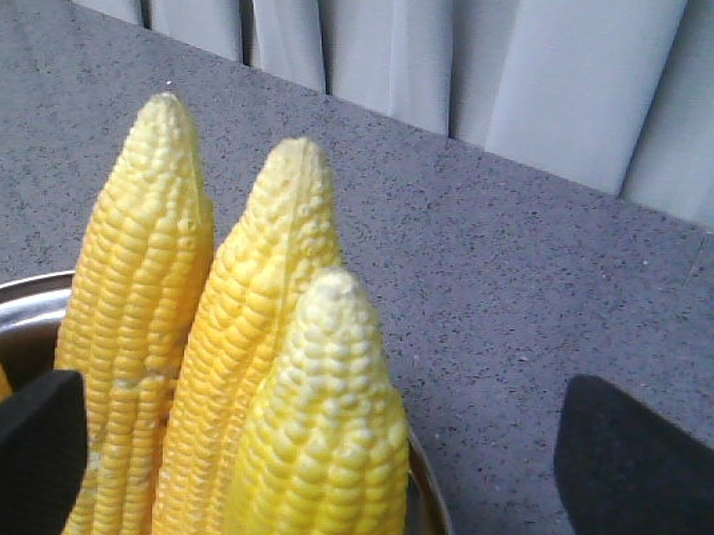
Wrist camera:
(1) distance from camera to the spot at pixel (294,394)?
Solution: I'd estimate 14.3 cm.
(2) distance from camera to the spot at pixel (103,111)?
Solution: I'd estimate 56.6 cm.
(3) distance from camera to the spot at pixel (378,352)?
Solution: I'd estimate 14.2 cm.
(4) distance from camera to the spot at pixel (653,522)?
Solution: I'd estimate 9.5 cm.
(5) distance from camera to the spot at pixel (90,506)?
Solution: I'd estimate 22.5 cm.
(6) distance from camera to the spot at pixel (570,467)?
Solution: I'd estimate 11.9 cm.
